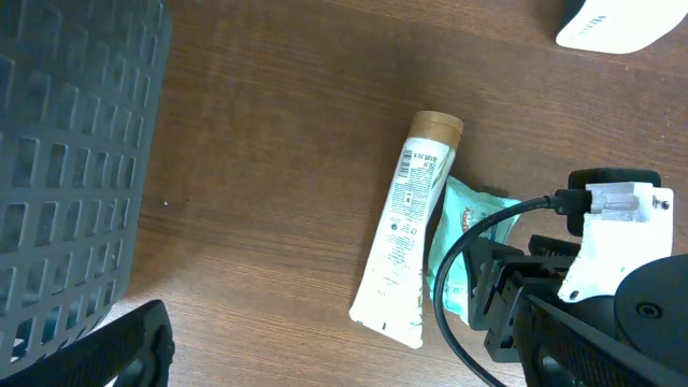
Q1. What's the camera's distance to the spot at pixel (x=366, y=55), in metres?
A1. 0.36 metres.

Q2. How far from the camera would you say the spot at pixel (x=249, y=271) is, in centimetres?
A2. 35 centimetres.

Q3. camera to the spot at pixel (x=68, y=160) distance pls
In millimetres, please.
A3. 219 millimetres.

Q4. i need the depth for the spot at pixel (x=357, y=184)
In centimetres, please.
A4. 36 centimetres.

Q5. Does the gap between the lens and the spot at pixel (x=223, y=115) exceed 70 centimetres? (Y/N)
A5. N.

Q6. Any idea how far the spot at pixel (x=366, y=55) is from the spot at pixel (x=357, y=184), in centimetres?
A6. 13 centimetres.

